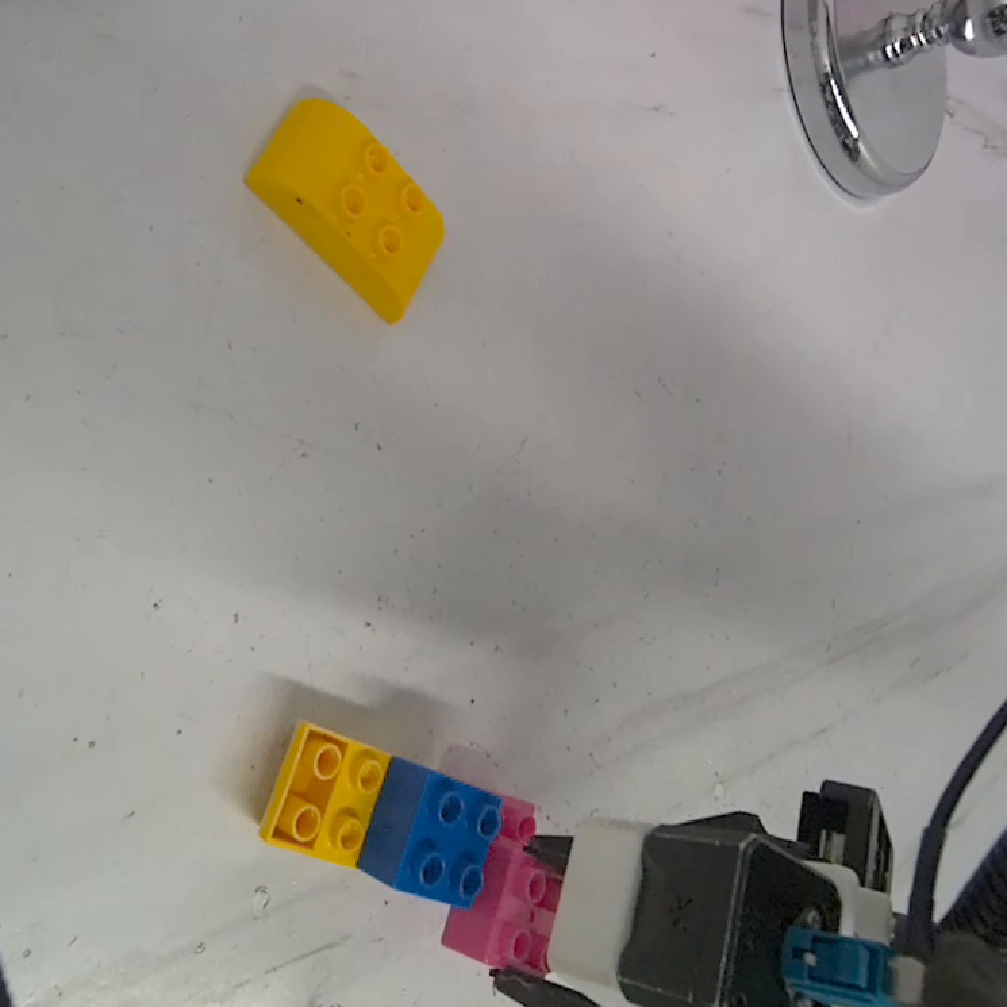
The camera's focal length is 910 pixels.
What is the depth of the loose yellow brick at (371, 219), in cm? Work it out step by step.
Actual size ≈ 6.2 cm
Edge pixels: (278, 128), (426, 274)
Size in pixels = sqrt((426 - 278)^2 + (274 - 128)^2) = 208 px
Depth = focal length * actual size / size in pixels = 910 * 6.2 / 208 = 27.1 cm
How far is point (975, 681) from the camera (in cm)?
63.7
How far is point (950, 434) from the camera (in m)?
0.615
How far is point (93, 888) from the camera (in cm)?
24.1
